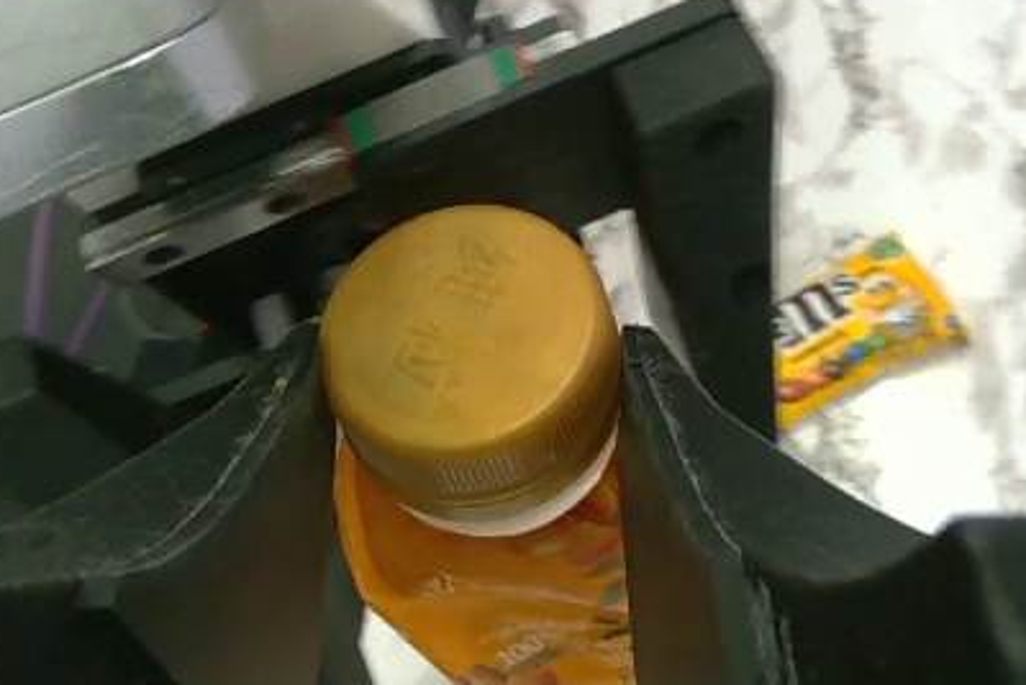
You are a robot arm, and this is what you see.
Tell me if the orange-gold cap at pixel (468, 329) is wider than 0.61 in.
yep
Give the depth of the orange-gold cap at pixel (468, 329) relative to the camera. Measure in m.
It's about 0.129 m away.
